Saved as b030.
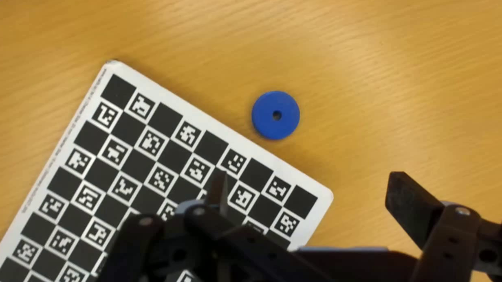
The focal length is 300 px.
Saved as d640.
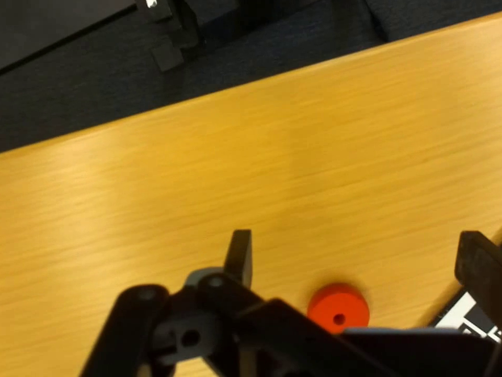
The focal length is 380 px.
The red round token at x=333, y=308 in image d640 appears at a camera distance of 21.9 cm.
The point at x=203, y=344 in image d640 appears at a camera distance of 11.6 cm.
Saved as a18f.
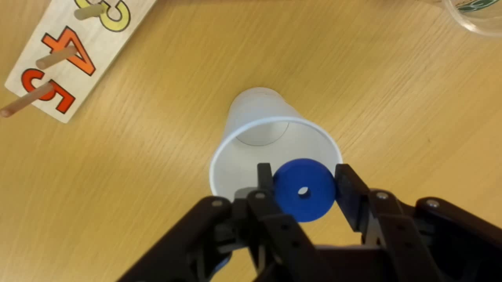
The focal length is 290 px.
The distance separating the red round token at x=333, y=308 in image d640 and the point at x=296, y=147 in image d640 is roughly 9.5 cm.
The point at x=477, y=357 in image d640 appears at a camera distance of 8.3 cm.
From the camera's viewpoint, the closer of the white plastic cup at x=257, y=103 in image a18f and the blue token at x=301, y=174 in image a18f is the blue token.
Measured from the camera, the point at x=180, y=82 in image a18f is 26.2 cm away.
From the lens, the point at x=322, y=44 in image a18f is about 25.9 cm away.
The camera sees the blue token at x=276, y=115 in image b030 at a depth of 23.6 cm.
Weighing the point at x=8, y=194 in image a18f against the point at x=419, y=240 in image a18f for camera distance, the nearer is the point at x=419, y=240 in image a18f.
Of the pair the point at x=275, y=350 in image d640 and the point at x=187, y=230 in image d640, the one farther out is the point at x=187, y=230 in image d640.
